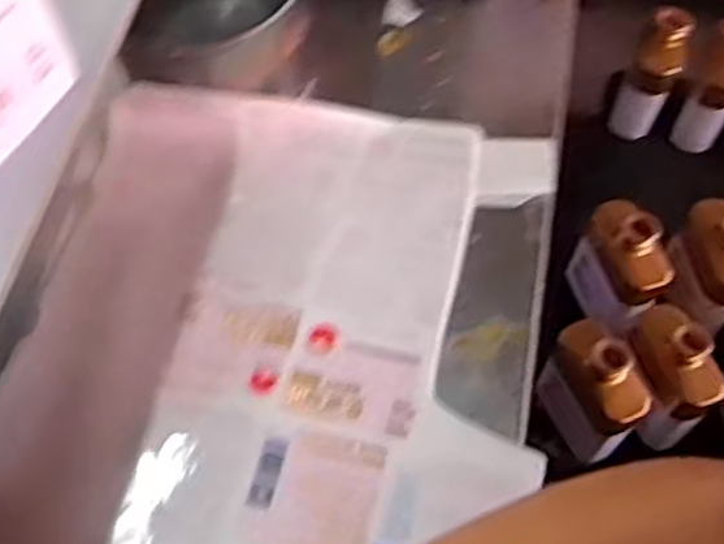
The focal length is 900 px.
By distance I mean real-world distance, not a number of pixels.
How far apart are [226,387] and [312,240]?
0.342 ft

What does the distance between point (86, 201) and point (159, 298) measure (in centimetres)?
8.1

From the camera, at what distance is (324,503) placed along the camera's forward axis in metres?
0.472

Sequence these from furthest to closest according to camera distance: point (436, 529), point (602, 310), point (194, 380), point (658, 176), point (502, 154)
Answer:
point (658, 176), point (602, 310), point (502, 154), point (194, 380), point (436, 529)

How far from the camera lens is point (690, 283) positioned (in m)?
1.013

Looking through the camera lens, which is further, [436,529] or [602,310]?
[602,310]

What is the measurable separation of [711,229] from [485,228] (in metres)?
0.522

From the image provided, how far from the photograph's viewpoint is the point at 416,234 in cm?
54.2

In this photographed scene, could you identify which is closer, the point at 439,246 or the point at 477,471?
the point at 477,471

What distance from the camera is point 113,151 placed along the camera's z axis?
563 mm

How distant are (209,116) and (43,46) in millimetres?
154

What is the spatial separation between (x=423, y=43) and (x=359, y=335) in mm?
226

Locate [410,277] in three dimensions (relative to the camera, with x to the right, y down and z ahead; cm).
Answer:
(2.8, 0.3, 53.2)

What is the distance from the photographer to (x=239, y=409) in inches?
19.55

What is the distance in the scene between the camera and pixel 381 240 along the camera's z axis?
0.543 m

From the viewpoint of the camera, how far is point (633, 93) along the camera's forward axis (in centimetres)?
114.3

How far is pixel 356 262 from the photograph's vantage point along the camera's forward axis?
538 mm

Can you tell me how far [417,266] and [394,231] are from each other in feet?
0.091

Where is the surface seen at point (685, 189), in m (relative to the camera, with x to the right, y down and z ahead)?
(0.429, -0.109, 1.214)

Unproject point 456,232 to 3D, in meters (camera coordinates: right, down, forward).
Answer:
(0.056, -0.024, 0.539)

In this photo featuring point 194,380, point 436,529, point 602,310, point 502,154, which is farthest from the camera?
point 602,310

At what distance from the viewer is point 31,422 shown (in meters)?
0.490
